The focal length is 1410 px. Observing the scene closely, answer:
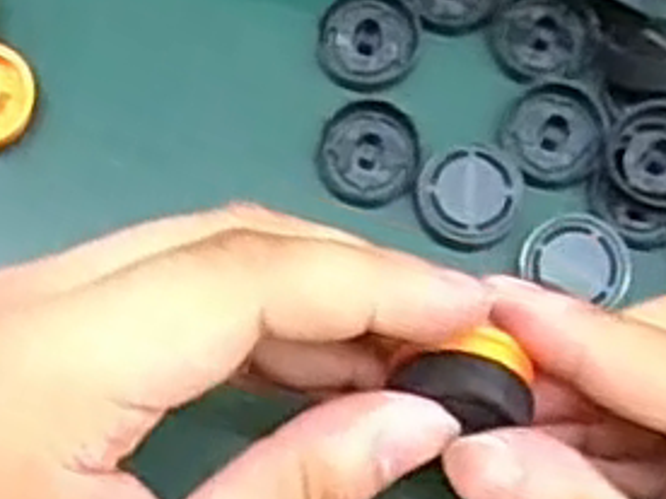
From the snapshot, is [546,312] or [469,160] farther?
[469,160]

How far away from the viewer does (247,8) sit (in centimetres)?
35.9

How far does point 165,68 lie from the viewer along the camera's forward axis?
14.15 inches

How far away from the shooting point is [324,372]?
0.26 metres

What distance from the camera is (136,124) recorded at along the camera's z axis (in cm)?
35.9

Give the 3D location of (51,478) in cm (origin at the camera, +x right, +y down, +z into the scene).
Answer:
(-4.2, 3.5, 21.2)

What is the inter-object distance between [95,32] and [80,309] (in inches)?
6.42

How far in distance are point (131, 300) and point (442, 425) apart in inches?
2.35

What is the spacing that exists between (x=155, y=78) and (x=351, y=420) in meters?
0.15

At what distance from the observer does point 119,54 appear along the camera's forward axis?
1.180 ft

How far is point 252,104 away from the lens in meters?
0.36

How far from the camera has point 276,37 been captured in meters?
0.36

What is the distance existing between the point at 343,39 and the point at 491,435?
5.60 inches

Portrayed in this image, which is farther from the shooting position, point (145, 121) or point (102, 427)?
point (145, 121)

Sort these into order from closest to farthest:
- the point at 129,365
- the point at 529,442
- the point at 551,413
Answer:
the point at 129,365 < the point at 529,442 < the point at 551,413

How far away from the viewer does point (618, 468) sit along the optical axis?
0.28 meters

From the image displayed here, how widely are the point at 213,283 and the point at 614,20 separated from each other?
170 mm

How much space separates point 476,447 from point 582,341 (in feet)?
0.08

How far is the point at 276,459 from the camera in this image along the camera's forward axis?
0.23 m

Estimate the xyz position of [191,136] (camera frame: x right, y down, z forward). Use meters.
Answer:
(-0.036, -0.029, 0.358)

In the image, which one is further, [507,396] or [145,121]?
[145,121]

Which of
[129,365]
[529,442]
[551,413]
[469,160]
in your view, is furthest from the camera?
[469,160]

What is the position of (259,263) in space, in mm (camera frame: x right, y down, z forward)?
(-11, 2, 216)
